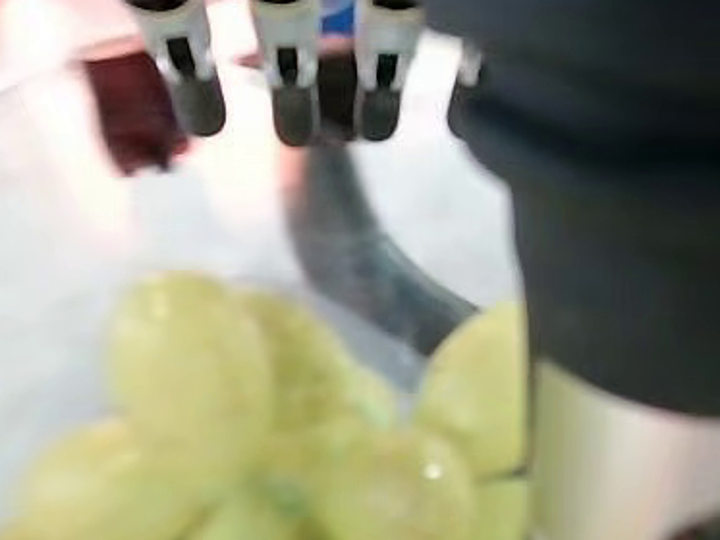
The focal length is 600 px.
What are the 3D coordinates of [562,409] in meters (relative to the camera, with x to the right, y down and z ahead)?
(0.018, 0.013, 0.054)

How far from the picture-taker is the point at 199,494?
80mm

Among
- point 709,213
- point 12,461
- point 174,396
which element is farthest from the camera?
point 12,461

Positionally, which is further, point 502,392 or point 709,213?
point 502,392

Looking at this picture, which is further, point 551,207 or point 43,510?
point 43,510

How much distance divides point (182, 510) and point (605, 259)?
0.207 feet

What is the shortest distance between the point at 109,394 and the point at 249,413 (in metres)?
0.17

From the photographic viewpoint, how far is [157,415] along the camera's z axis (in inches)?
3.03

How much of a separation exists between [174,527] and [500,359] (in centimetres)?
5.3

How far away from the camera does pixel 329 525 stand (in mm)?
81

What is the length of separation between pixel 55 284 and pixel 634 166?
293mm

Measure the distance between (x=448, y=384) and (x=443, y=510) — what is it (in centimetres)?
1.9

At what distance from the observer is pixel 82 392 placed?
0.759 feet

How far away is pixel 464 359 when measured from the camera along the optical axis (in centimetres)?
9.5

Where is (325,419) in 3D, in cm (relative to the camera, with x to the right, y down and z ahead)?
(-0.5, 2.2, 8.7)

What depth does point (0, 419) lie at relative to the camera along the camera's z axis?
225mm

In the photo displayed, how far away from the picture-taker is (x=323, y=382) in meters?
0.09

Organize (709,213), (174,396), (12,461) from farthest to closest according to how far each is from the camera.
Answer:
(12,461) > (174,396) > (709,213)

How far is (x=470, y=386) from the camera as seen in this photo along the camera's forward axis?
93 millimetres

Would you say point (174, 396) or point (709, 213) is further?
point (174, 396)

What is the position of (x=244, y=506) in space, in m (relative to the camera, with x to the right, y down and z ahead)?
(-0.015, 0.032, 0.080)

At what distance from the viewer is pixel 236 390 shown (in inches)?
3.10
